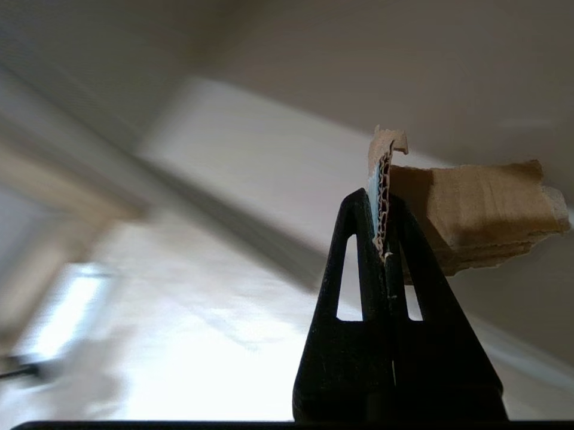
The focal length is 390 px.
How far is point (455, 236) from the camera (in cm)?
13.3
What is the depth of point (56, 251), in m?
0.736
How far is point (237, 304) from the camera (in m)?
0.684
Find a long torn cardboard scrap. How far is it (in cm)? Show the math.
Position in the image: (485, 208)
Edge pixels: (450, 275), (474, 165)
Apparent span = √((474 - 450)² + (275 - 165)²) = 113 px
Actual span ≈ 4.1 cm
Distance = focal length × actual span / apparent span = 390 × 4.1 / 113 = 14.2 cm
